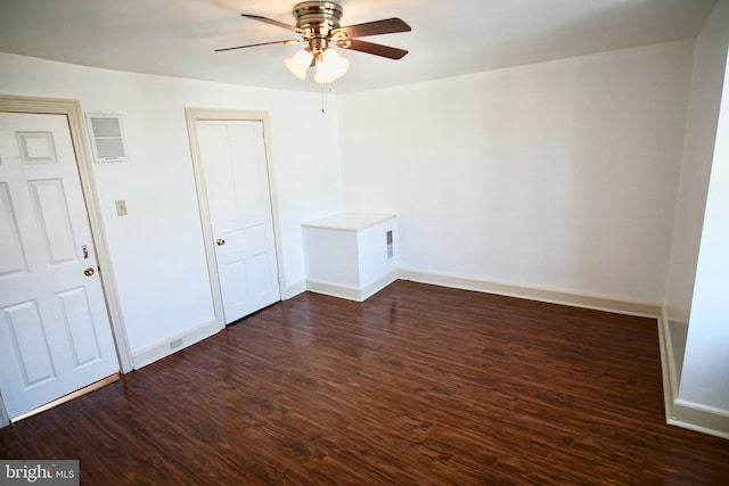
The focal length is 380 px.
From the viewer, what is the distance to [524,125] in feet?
12.7

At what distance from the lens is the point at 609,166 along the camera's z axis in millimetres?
3535

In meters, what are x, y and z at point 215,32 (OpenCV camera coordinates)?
(-0.88, -1.25, 2.25)

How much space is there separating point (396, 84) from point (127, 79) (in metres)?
2.75

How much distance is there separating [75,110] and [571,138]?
4200 mm

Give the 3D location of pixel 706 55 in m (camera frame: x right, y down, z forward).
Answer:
(2.24, -1.23, 2.48)

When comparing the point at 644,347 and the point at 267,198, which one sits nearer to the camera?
the point at 644,347

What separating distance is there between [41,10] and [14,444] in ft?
8.47

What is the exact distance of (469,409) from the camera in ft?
8.30

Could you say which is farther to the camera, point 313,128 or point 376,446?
point 313,128

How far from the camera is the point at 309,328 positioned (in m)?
3.83

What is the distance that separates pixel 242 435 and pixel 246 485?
0.40 m

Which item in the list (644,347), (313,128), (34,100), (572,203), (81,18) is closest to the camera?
(81,18)

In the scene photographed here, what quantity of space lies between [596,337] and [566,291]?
0.74 m

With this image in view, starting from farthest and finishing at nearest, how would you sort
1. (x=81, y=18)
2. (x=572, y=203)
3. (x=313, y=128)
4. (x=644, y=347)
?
(x=313, y=128)
(x=572, y=203)
(x=644, y=347)
(x=81, y=18)

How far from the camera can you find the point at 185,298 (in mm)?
3555

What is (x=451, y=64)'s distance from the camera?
11.5 ft

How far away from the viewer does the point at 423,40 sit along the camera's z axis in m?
2.67

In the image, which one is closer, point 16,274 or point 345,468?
point 345,468

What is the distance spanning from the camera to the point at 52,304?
2.78 m

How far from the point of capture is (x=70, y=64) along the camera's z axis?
2.70 meters

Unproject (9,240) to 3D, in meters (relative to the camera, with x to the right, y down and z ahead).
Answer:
(-2.39, -0.02, 2.55)

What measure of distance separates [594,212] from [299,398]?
3202 mm
